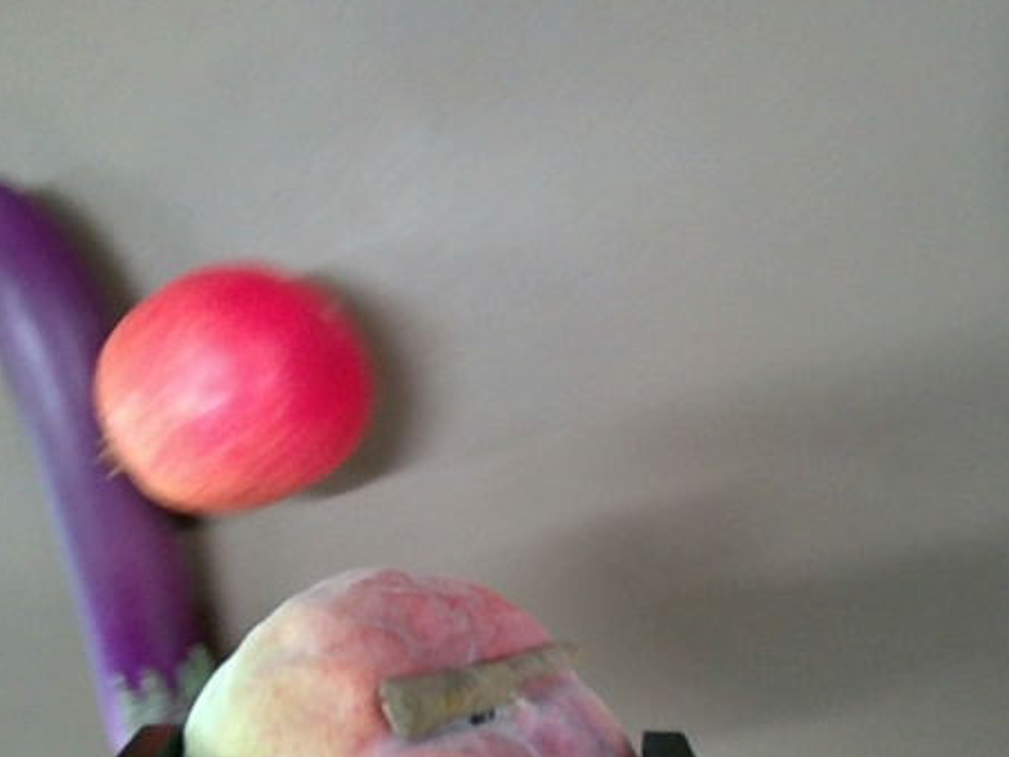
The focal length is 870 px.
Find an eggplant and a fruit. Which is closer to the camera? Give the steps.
Eggplant: pixel (72, 438), depth ≈ 28.4 cm
Fruit: pixel (231, 387), depth ≈ 23.6 cm
Depths: 23.6 < 28.4
Answer: fruit
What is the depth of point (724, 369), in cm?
27.4
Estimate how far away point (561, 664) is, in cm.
14.7
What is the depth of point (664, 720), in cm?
29.5
